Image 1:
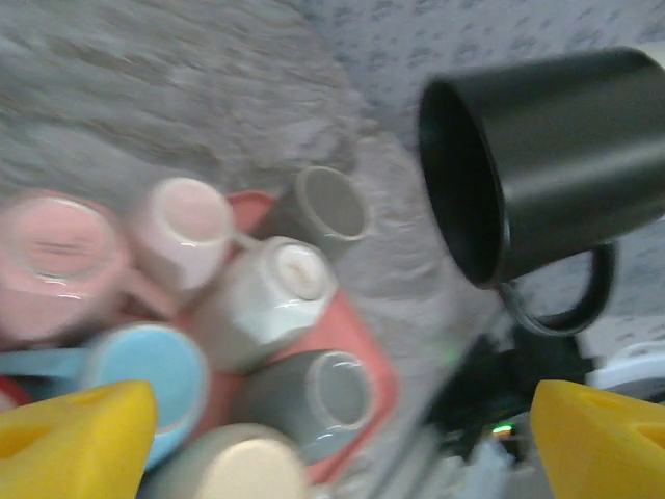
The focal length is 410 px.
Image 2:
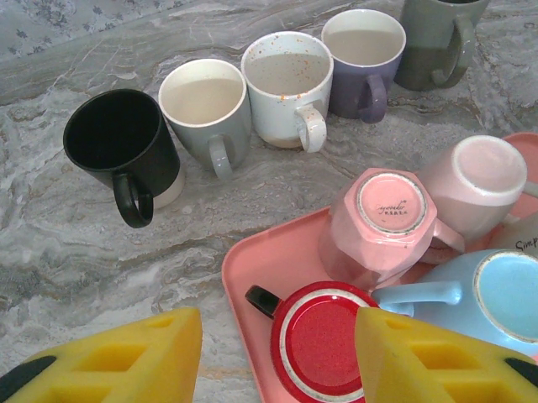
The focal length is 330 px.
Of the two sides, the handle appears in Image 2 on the left.
